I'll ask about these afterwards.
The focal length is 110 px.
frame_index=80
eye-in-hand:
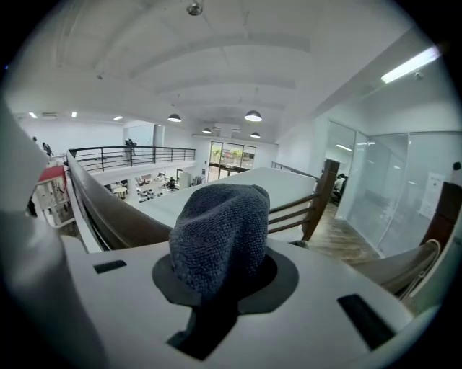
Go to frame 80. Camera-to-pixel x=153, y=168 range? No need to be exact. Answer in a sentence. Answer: Pixel x=153, y=168 sits about 4.7 metres away.
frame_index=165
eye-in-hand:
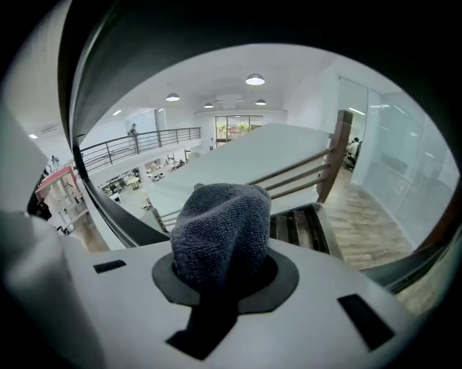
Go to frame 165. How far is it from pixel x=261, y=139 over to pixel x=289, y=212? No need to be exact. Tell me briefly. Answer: Approximately 1.1 metres.
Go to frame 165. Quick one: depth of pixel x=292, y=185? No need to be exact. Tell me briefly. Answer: About 1.4 metres from the camera.
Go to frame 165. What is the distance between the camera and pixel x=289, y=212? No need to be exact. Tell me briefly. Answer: Roughly 1.5 metres.
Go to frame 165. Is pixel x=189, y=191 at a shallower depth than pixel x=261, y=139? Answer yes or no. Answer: no
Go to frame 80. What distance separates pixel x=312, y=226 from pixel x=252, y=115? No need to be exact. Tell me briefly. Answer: ~3.0 metres
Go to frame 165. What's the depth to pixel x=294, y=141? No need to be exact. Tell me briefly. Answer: Looks like 1.2 metres.
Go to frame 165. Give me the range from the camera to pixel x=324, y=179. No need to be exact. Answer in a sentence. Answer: The depth is 1.2 metres.
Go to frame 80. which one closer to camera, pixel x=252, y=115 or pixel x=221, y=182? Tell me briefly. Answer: Looks like pixel x=221, y=182.
